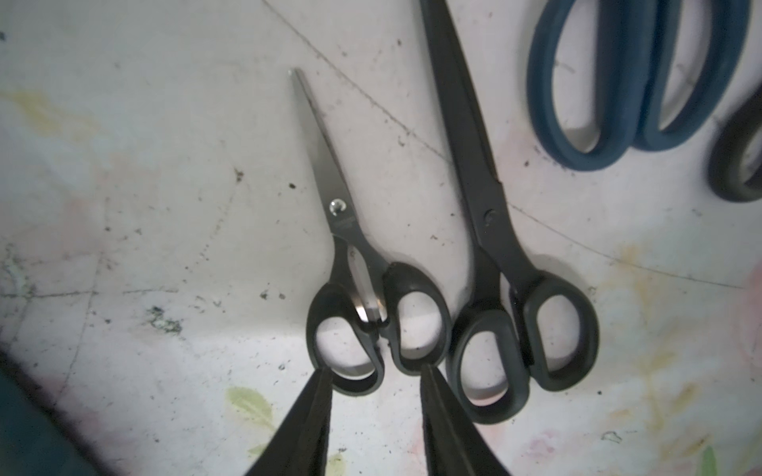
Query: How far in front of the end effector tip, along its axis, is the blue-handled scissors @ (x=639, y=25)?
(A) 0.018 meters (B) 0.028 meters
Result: B
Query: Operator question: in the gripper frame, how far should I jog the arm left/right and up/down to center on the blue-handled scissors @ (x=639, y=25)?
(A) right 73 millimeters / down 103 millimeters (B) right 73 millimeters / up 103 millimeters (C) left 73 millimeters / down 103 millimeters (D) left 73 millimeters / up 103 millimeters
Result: B
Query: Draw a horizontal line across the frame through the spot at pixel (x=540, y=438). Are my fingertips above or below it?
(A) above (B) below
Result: A
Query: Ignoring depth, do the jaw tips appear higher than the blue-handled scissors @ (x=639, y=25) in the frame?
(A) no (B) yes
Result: A
